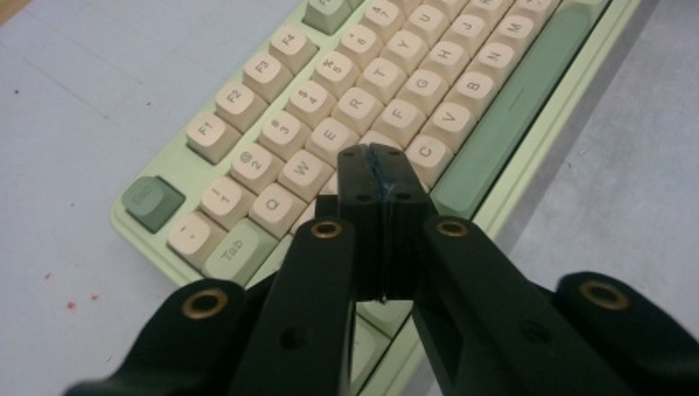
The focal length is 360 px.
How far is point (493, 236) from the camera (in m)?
0.137
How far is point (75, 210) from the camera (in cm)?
19.5
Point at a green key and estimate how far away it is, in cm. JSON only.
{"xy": [152, 200], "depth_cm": 14.4}
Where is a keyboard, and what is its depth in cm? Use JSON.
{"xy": [450, 80], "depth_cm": 15.8}
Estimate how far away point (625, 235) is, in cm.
14.7
